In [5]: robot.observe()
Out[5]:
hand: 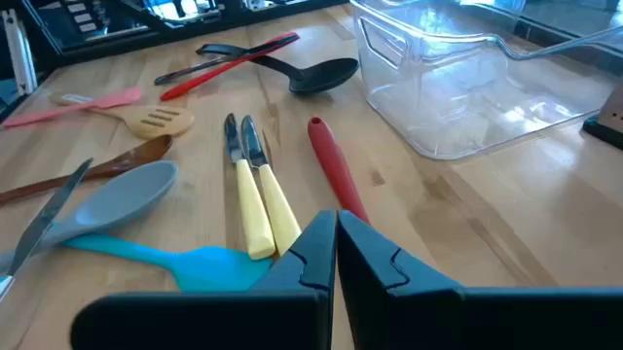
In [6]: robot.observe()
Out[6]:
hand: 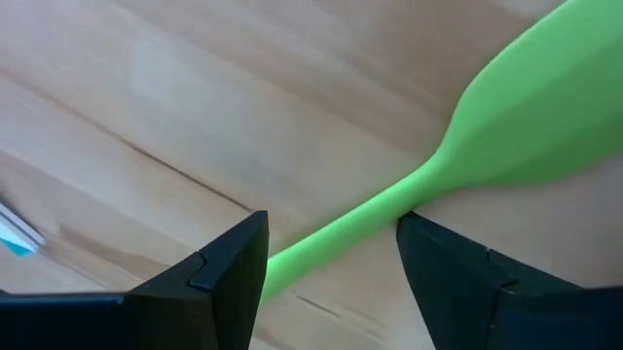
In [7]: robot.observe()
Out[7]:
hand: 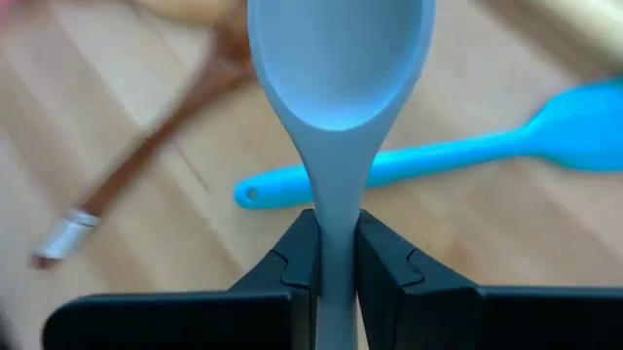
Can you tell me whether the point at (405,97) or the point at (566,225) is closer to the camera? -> I'd say the point at (405,97).
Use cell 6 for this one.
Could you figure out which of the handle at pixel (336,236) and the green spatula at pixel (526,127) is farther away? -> The handle, I'd say.
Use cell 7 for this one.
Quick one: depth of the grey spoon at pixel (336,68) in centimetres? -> Its depth is about 9.3cm.
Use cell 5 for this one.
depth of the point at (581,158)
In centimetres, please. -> Looks like 24.5cm.
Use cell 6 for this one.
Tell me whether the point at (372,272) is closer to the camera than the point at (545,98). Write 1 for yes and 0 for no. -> 0
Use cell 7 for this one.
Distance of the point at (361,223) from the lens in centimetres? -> Maybe 9.3cm.
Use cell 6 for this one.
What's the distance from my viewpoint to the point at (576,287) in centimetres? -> Estimated at 6.0cm.
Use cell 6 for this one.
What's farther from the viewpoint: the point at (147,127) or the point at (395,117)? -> The point at (147,127) is further away.
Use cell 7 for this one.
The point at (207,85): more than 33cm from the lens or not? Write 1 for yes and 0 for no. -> 0
